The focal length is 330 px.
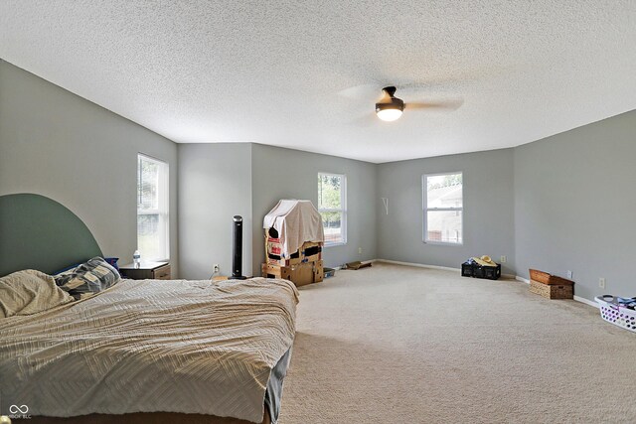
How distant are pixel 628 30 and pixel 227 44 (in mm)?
2569

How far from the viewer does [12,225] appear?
2529 mm

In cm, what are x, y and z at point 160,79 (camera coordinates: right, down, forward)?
(-136, -114, 283)

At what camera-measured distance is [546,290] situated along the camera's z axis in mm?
4602

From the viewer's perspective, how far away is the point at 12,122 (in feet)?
8.34

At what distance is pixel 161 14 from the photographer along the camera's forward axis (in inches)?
73.9

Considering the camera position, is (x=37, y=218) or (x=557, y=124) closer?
(x=37, y=218)

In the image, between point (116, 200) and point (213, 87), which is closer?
point (213, 87)

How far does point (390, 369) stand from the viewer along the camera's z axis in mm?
2562

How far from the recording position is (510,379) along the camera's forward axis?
7.87 ft

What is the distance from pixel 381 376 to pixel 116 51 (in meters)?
3.04

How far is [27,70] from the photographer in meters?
2.63

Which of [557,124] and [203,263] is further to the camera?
[203,263]

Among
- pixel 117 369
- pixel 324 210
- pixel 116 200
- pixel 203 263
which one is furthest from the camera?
pixel 324 210

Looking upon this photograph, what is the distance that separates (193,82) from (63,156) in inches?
55.3

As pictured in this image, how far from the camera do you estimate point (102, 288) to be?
280 cm

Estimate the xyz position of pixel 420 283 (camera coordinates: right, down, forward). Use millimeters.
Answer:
(1739, 1210, 5535)

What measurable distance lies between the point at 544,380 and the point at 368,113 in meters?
2.99

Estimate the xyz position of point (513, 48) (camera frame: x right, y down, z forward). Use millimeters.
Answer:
(1354, -1137, 2270)

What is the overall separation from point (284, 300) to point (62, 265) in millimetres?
2137

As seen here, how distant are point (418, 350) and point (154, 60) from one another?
10.6ft

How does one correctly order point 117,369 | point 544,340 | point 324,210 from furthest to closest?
1. point 324,210
2. point 544,340
3. point 117,369

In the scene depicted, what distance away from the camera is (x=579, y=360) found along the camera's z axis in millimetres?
2680
